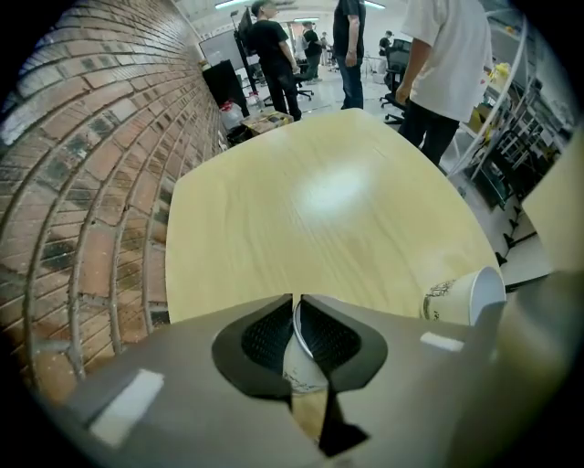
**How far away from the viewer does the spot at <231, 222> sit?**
It's roughly 0.223m from the lens.

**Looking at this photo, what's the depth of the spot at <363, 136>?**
It's roughly 0.258m from the lens.

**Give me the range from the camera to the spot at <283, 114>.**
Close to 1.235m.

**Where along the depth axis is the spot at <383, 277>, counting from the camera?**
Somewhere near 0.151m.

